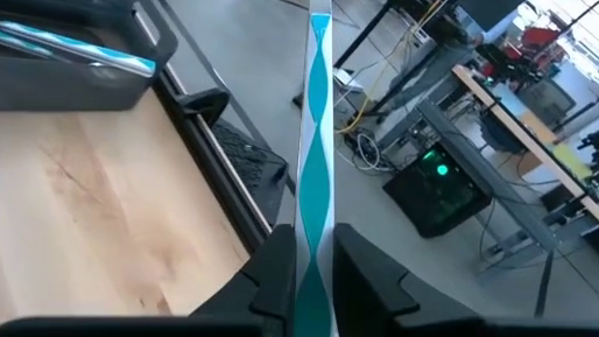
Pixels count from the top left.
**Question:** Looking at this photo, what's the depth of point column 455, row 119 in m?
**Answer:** 2.75 meters

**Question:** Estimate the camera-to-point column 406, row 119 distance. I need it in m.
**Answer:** 2.88 meters

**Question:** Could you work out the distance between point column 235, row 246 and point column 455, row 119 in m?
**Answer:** 2.70 meters

